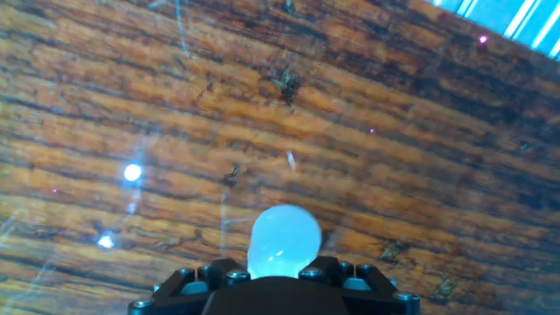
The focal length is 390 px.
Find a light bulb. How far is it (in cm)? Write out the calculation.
Location: (284, 246)
Endpoints: (251, 241), (320, 241)
Size in pixels = 320 - 251 = 69 px
Real size ~ 4.8 cm
Distance = focal length * real size / size in pixels = 390 * 4.8 / 69 = 27.1 cm
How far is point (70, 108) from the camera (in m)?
0.25
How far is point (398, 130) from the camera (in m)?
0.29
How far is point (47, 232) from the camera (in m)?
0.29
